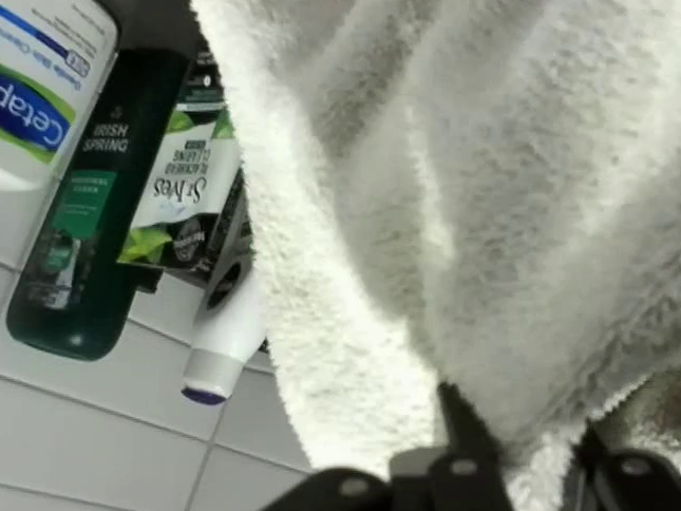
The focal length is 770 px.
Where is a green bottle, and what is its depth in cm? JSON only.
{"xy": [97, 208], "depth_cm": 51.8}
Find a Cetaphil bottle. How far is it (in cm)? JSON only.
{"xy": [7, 92], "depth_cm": 47.2}
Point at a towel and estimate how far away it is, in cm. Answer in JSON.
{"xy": [588, 166], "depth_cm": 14.6}
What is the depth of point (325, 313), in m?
0.184
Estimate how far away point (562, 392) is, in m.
0.139
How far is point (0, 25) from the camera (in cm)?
46.5
